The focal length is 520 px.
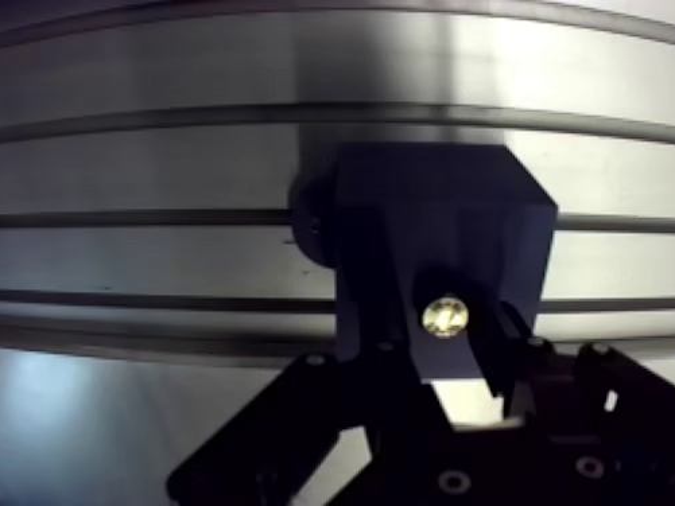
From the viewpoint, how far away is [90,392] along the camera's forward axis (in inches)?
11.39

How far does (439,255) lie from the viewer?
0.170 meters

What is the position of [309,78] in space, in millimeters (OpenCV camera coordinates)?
(-12, -74, 210)

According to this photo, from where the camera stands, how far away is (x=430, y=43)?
201 mm

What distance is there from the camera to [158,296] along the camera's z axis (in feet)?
0.895

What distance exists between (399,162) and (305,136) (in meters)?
0.047

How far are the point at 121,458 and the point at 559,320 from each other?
11.77 inches

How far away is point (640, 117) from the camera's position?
209 mm

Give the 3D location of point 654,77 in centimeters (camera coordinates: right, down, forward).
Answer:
(14.8, -8.3, 19.9)

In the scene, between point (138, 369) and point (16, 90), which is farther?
point (138, 369)

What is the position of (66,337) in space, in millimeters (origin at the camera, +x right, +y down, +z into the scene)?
(-164, 51, 280)

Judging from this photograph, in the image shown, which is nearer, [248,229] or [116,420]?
[248,229]

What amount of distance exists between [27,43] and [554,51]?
24.3 centimetres

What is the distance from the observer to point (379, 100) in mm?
213

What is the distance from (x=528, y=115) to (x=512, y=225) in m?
0.081

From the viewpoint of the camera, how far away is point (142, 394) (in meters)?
0.287

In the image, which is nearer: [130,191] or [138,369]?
[130,191]

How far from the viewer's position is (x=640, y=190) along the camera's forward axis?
22.6 centimetres

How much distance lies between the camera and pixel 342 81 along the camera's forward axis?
8.27 inches

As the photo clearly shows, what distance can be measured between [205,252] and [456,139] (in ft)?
0.432

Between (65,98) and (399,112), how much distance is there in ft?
0.517

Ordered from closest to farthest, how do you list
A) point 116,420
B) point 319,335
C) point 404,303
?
point 404,303, point 319,335, point 116,420

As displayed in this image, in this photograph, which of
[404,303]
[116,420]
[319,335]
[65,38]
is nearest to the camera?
[404,303]
